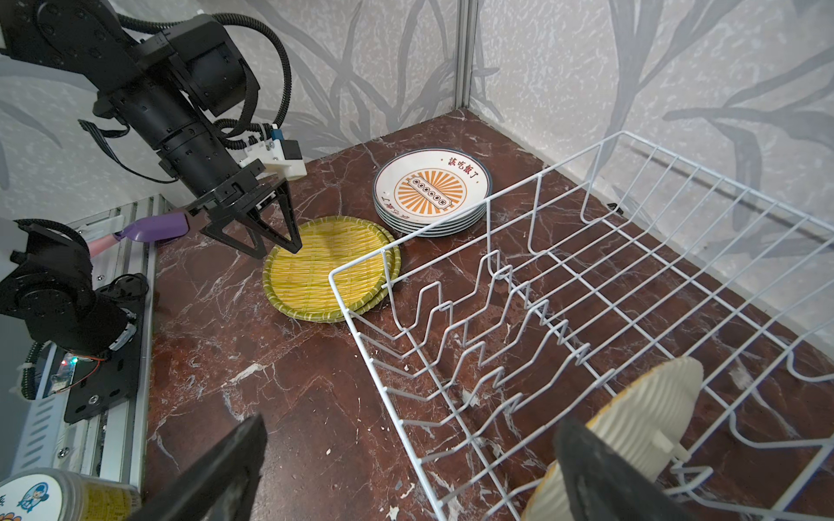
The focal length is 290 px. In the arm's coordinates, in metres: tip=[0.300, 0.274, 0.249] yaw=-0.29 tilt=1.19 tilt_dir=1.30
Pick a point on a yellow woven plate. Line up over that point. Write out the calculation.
Yellow woven plate: at (337, 239)
Going straight down, the gripper lands at: (424, 501)
Gap right in the image ≈ -0.126 m
Gap up in the image ≈ 0.301 m
Image right, in the arm's axes = (cos(yaw), sin(yaw)) = (cos(-0.29), sin(-0.29)) = (0.958, -0.286)
Image up, in the arm's axes = (-sin(yaw), cos(yaw)) = (0.286, 0.958)
Move = gap right × image right + gap up × image up = -0.126 × (0.958, -0.286) + 0.301 × (0.286, 0.958) = (-0.035, 0.324) m
Goal = tip + move = (0.300, 0.274) + (-0.035, 0.324) = (0.265, 0.598) m
Distance to move = √((-0.035)² + 0.324²) = 0.326 m
Lined up to begin with (within 0.02 m)? 0.326 ≥ 0.02, so no
